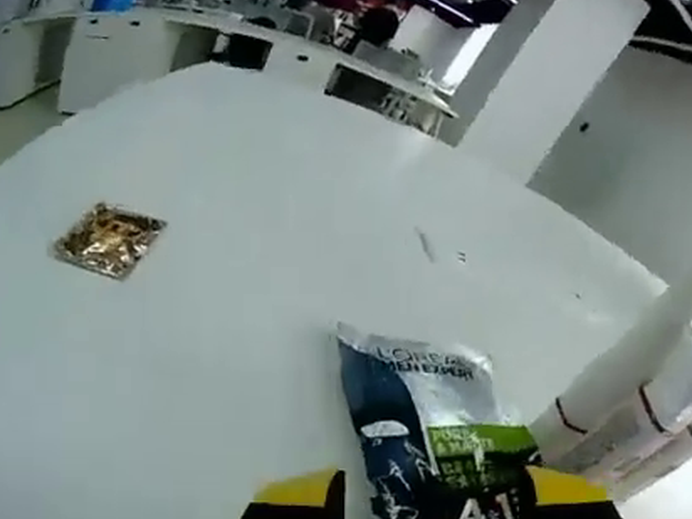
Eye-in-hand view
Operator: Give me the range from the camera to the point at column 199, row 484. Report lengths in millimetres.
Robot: 113 mm
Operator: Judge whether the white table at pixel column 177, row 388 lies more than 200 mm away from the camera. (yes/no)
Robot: no
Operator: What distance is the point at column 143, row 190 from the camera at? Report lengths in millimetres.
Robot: 251 mm
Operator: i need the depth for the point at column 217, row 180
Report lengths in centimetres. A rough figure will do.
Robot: 30 cm
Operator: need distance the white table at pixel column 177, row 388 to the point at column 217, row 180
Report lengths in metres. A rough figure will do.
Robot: 0.20 m
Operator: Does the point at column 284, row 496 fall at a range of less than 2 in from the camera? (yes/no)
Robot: no
